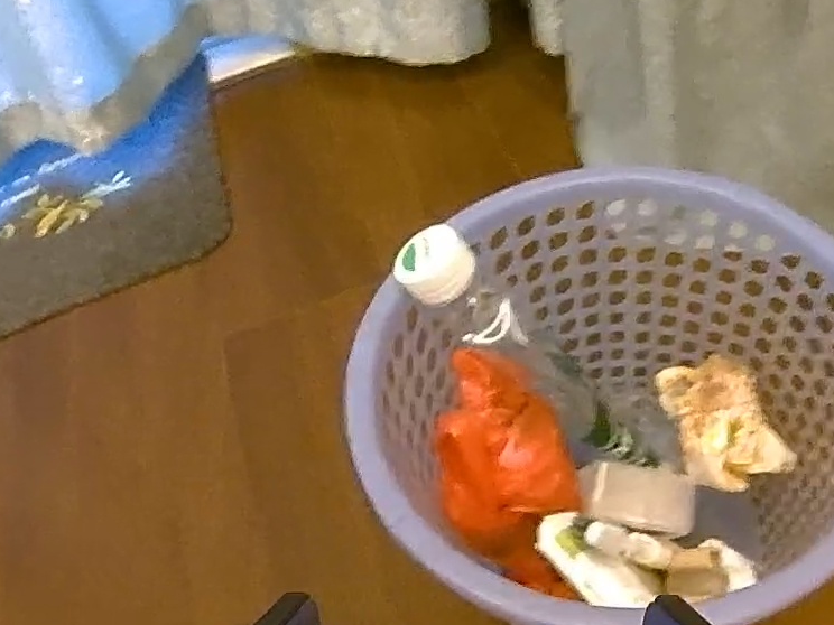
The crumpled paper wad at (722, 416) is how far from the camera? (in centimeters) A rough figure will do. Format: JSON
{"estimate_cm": 41}
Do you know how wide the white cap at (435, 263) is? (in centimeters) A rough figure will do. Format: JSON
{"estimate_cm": 3}
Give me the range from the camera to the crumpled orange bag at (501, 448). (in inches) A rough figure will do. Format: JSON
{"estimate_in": 15}
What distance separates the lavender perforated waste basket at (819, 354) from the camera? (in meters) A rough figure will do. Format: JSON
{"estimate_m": 0.38}
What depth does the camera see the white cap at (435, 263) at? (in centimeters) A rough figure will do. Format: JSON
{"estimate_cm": 35}
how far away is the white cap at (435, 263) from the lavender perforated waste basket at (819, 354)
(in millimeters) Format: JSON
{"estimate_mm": 190}
